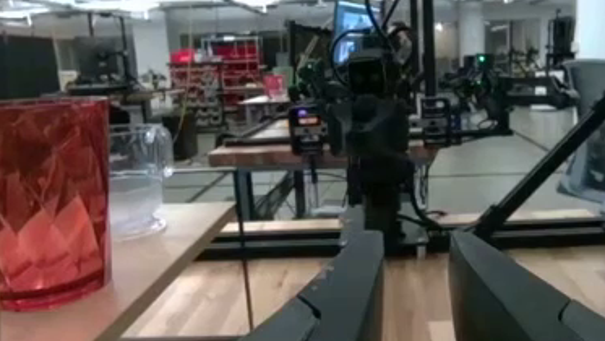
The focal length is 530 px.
Operator: Depth reading at point <98, 111>? A rough figure will do.
Robot: 33 cm
Operator: Distance, point <218, 307> to point <231, 260>? A rough figure will do.
Robot: 15 cm
Operator: Which is closer to where the photo was taken from, point <231, 260> or point <188, 237>?
Robot: Point <188, 237>
Operator: Is it point <219, 0> or point <218, 307> that's farther from the camera?
Robot: Point <219, 0>
